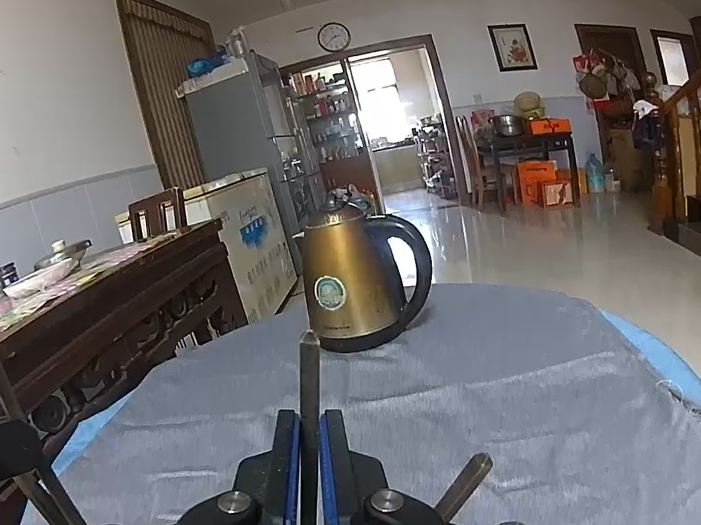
Measure the width of the gold electric kettle at (354,290) from the image. Measure in cm. Return JSON.
=> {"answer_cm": 18.8}
Estimate how far from the lens the black handle at (383,227) is. Measure in cm. Return JSON.
=> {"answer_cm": 57.5}
Estimate the camera's range to the gold electric kettle at (354,290). Measure in cm. Return JSON.
=> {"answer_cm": 58.4}
